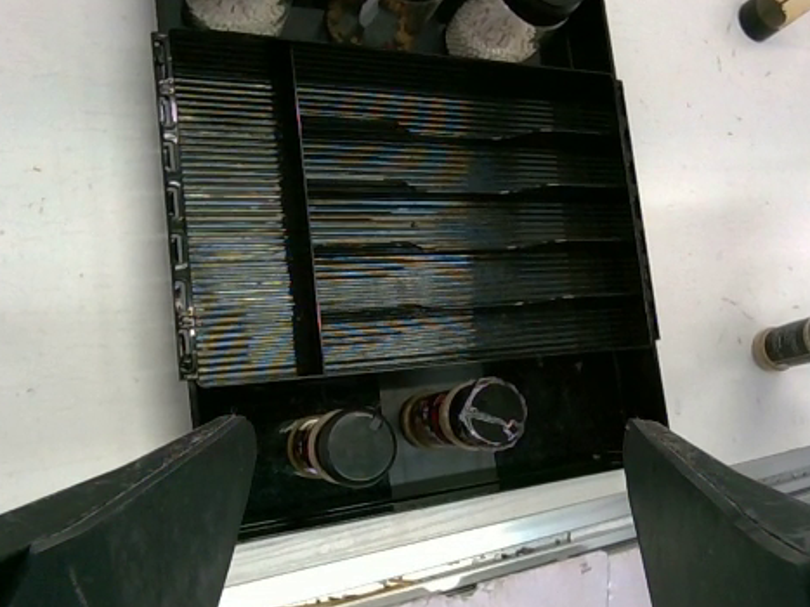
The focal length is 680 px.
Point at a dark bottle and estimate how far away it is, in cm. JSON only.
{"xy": [337, 446], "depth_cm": 34.2}
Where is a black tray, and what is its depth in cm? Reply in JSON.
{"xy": [401, 224], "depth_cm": 48.0}
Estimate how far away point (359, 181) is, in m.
0.466
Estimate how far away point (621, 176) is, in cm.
51.6
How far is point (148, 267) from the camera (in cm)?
41.7
